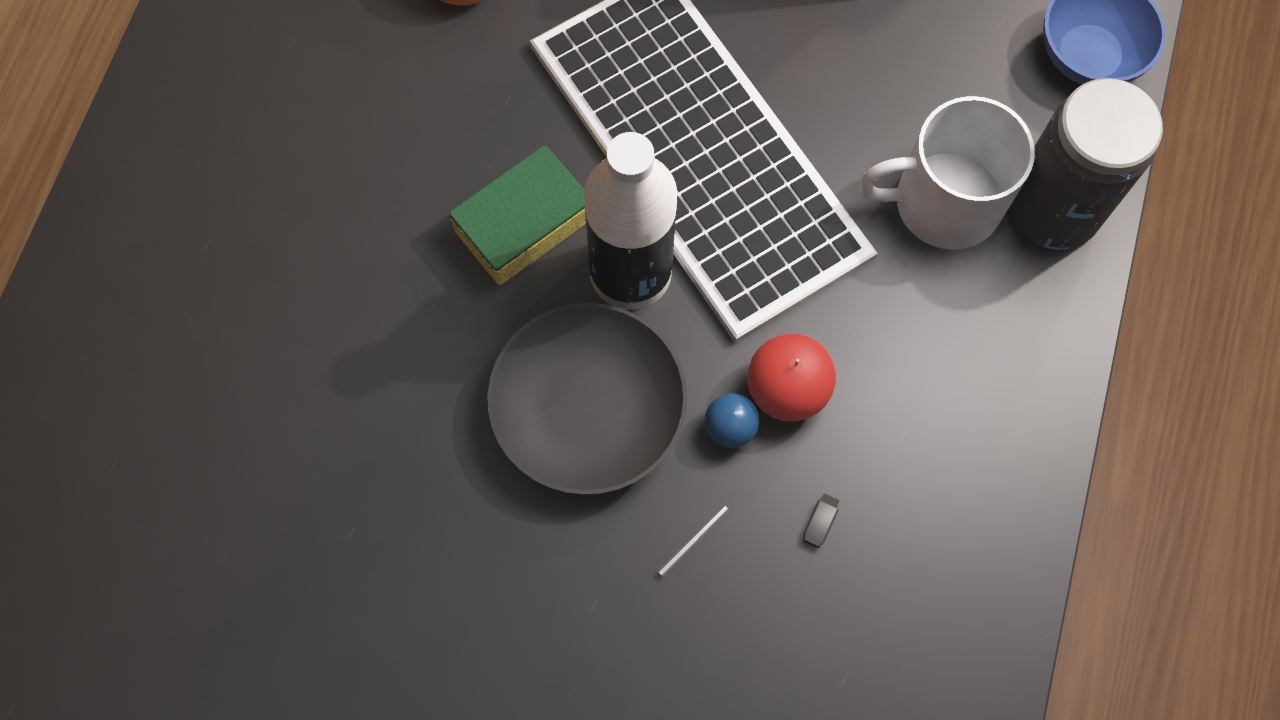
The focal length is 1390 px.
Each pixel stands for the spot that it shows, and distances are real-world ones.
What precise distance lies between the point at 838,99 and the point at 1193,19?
122.2 centimetres

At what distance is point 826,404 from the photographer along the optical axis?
3.310 feet

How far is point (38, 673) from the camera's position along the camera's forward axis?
97.5 centimetres

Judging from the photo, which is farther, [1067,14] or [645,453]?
[1067,14]

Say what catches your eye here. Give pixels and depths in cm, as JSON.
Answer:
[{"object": "sponge", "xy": [520, 214], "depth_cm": 104.9}, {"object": "bowl", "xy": [1103, 38], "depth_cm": 113.5}]

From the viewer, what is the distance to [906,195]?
1.06 metres

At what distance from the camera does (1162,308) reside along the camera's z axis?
6.394 ft

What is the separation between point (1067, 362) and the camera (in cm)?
105.2

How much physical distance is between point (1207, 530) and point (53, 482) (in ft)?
4.76

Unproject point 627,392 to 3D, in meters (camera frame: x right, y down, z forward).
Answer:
(-0.009, 0.024, 1.038)

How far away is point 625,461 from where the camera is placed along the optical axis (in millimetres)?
1015

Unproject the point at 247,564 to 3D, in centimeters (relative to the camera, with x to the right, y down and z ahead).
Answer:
(-28.2, 14.7, 100.0)

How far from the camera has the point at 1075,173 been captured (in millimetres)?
966

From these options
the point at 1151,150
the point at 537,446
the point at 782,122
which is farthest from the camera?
the point at 782,122

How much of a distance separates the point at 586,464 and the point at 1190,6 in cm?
151.8

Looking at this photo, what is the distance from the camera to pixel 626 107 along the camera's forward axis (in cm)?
109.9

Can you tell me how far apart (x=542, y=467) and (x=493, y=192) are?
214mm

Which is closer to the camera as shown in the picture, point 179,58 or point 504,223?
point 504,223
